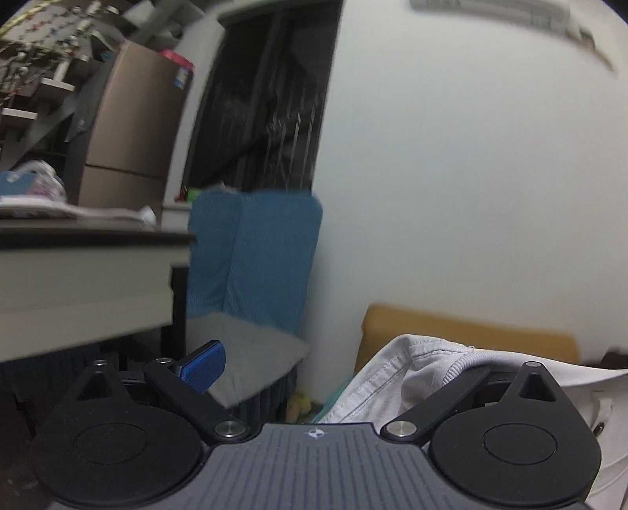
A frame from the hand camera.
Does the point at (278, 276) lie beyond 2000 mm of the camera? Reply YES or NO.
NO
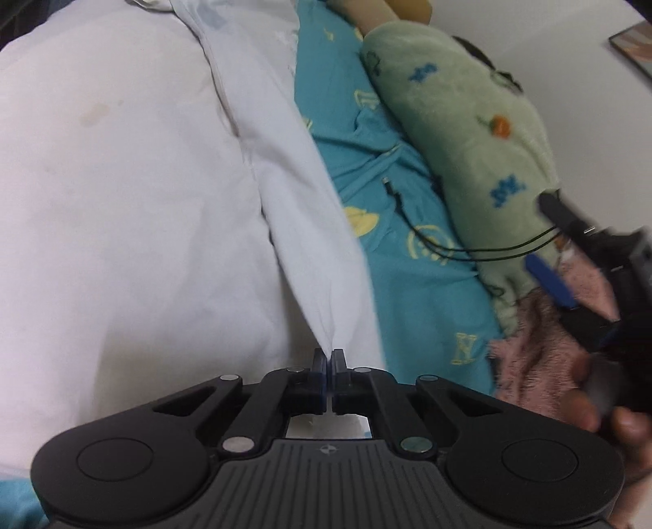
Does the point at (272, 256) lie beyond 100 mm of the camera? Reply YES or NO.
YES
